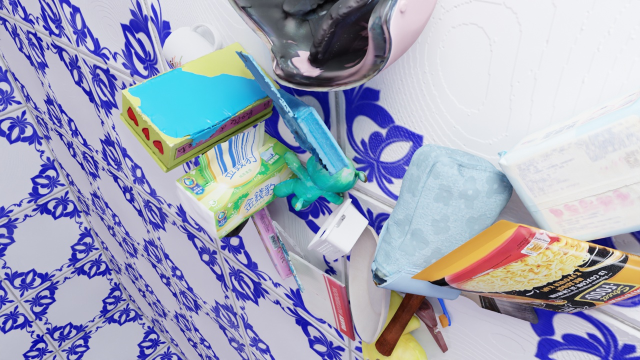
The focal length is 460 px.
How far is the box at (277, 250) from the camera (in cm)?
95.3
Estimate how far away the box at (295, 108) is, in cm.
61.6
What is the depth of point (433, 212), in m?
0.50
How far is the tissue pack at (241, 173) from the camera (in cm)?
77.6
